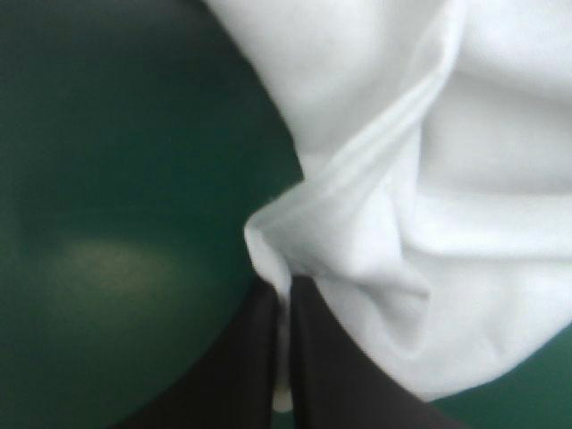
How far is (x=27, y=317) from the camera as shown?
0.11 meters

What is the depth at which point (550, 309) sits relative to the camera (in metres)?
0.13

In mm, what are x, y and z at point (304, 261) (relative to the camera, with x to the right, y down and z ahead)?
(6, 19, 121)

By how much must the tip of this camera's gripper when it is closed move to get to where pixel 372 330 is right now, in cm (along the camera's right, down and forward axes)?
(2.5, 0.9, 0.9)

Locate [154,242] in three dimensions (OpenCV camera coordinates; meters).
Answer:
(-0.031, 0.012, 0.108)

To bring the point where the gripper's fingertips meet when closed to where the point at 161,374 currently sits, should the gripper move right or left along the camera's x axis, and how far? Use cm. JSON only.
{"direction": "left", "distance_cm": 3.5}

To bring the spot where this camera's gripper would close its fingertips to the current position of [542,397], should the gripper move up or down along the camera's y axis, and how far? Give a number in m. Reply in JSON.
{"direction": "down", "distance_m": 0.035}

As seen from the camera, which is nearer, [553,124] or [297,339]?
[297,339]

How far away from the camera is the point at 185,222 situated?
108 millimetres

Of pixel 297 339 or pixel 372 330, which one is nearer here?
pixel 297 339

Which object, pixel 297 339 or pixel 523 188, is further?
pixel 523 188

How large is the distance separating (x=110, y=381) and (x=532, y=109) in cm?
13.6

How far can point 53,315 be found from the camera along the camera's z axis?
11.1cm

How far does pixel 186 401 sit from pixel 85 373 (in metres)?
0.07

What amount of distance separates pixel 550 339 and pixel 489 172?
0.06 meters

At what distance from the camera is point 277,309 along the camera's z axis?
0.337 feet

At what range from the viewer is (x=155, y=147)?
101mm

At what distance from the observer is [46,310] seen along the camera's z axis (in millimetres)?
110

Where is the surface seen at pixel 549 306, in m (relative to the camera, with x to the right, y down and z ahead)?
(0.079, 0.034, 0.132)

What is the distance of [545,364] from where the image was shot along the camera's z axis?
0.14m

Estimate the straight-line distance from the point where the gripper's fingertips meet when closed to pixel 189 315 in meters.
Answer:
0.03

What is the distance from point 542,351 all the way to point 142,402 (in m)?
0.12

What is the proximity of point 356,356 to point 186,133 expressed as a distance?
2.33 inches

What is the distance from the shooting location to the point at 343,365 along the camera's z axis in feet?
0.25

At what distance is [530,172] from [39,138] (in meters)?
0.13
